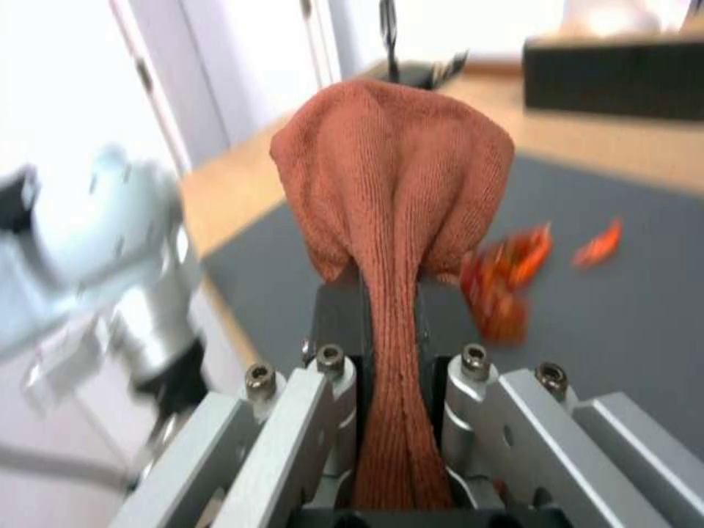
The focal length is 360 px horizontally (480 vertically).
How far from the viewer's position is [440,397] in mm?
96

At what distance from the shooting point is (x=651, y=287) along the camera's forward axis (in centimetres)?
30.0

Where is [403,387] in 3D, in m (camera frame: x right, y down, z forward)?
(0.014, 0.025, 0.101)

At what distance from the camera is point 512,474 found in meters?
0.075

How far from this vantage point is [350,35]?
1.113 m

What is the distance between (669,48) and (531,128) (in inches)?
6.31

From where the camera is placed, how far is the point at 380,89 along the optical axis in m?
0.155

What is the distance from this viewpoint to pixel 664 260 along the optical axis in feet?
1.034

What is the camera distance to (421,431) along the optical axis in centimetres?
9.7

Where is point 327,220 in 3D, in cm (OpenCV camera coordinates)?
(-1.0, -1.4, 13.8)

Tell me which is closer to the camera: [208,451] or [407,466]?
[208,451]

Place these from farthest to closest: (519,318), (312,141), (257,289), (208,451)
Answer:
1. (257,289)
2. (519,318)
3. (312,141)
4. (208,451)

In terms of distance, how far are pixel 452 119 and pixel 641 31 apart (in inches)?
18.52

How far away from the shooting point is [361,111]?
0.146 m

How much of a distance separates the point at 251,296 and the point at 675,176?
0.484 meters

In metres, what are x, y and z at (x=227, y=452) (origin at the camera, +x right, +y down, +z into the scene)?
(-0.025, 0.028, 0.072)

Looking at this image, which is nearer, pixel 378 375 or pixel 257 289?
pixel 378 375

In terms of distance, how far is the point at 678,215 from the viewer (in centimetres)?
34.8

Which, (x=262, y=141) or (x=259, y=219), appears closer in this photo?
(x=259, y=219)

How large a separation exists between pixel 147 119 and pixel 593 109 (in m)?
0.821

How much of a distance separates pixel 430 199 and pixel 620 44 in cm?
49.4

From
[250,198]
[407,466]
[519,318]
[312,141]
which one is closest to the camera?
[407,466]

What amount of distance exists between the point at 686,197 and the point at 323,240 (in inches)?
16.28
